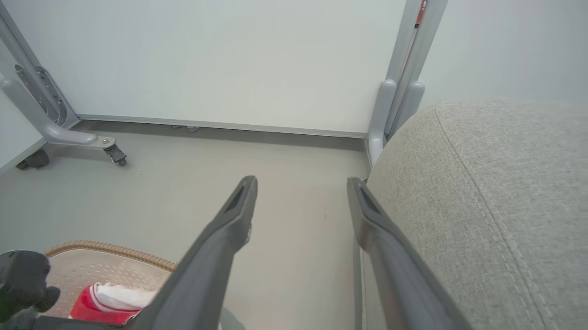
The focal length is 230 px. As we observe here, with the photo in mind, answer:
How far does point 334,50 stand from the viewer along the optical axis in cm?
50.9

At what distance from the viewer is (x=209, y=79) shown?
1.915 ft

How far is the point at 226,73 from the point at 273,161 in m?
0.267

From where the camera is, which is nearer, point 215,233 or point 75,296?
point 215,233

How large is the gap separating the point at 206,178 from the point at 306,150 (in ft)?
0.986

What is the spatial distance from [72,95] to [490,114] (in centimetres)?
99.1

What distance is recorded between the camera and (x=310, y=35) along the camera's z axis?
0.493 m

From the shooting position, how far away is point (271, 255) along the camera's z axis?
46.1cm

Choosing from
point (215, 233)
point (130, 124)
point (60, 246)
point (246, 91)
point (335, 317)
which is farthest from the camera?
point (130, 124)

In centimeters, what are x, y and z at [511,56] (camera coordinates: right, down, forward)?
(47.8, -23.8, 46.9)

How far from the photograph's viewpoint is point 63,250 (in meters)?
0.308

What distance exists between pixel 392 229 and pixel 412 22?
54.2 centimetres

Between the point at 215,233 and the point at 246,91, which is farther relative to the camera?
the point at 246,91

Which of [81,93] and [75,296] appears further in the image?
[81,93]

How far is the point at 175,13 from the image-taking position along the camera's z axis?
19.16 inches

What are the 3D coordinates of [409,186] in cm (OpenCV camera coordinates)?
(11.8, 2.2, 22.7)

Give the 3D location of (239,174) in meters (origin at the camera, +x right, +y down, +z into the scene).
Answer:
(-0.150, 0.027, 0.624)

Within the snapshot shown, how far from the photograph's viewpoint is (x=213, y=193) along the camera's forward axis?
1.891 feet

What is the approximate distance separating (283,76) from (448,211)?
1.594ft

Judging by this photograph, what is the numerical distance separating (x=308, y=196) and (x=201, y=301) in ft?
1.693

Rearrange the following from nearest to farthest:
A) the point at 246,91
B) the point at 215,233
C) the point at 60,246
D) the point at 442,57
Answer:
the point at 215,233 → the point at 60,246 → the point at 442,57 → the point at 246,91

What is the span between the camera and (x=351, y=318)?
381 mm

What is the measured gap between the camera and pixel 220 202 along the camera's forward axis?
55.7 centimetres
